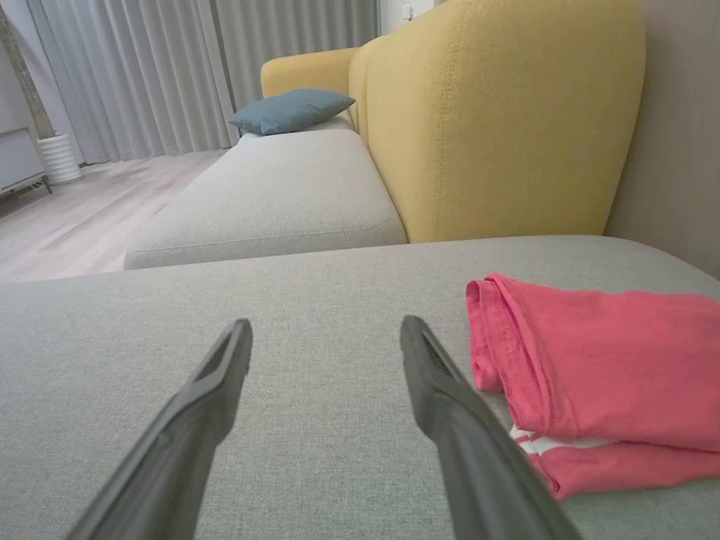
Compute the depth of the garment at (628, 367) in camera coordinates.
The camera is 0.245 m from the garment at (628, 367).
